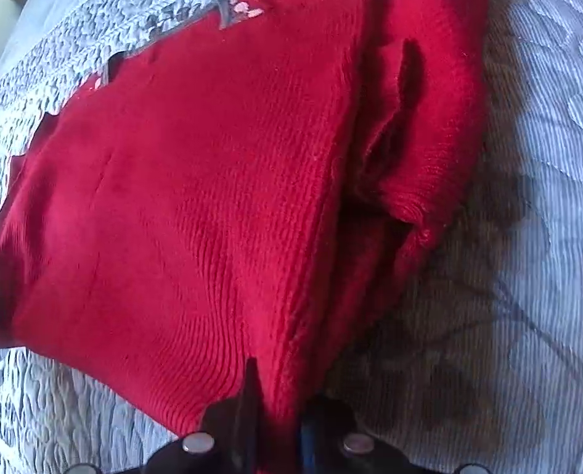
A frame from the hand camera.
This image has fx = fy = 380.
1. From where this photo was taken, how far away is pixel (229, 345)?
The depth is 144 mm.
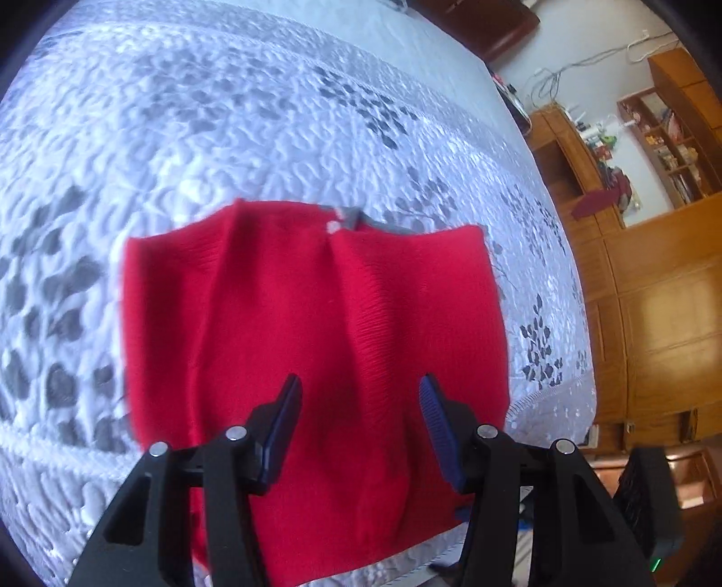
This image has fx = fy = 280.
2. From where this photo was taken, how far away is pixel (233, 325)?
The depth is 147 mm.
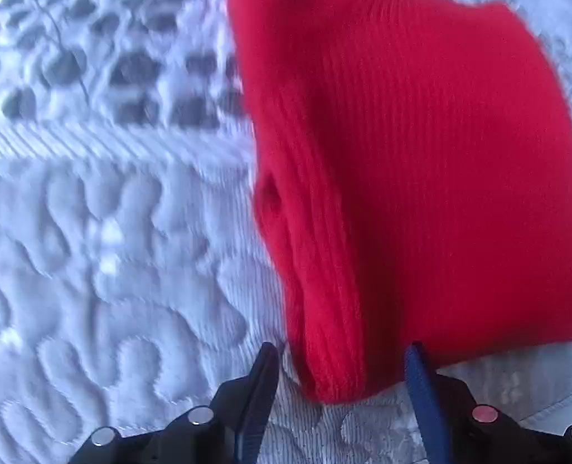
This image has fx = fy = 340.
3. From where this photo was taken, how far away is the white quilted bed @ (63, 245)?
The depth is 116 mm.
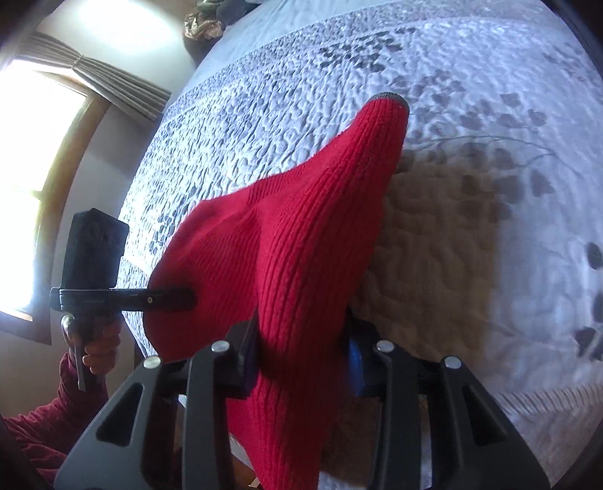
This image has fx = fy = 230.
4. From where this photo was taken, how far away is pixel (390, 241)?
The depth is 166 mm.
